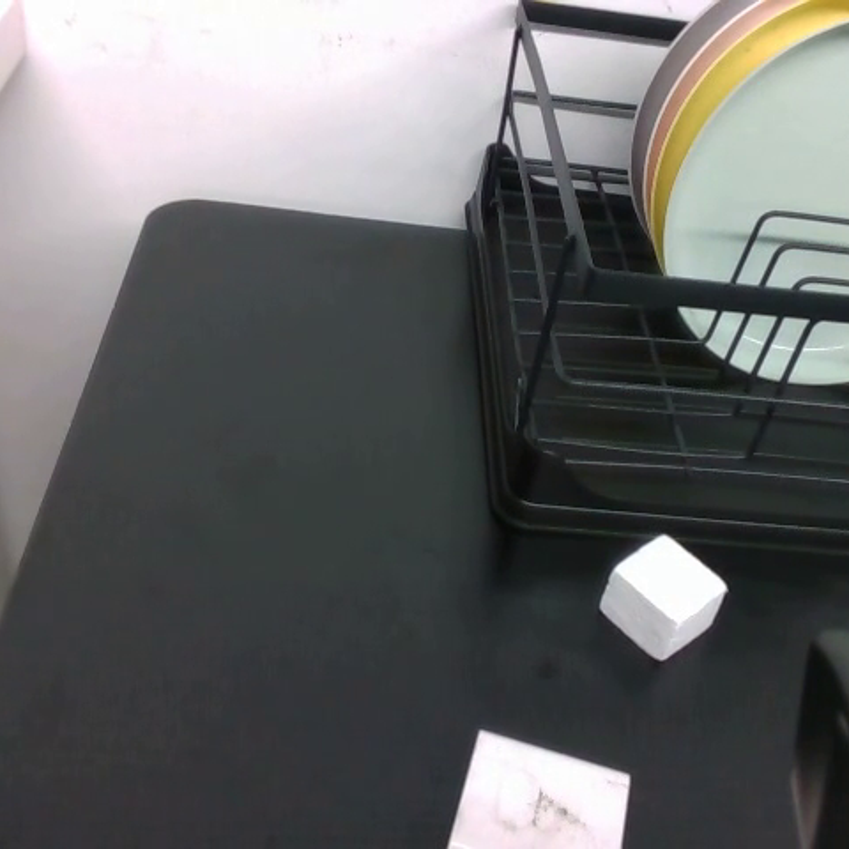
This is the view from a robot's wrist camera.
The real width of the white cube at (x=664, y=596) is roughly 0.044 metres.
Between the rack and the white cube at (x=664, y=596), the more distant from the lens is the rack.
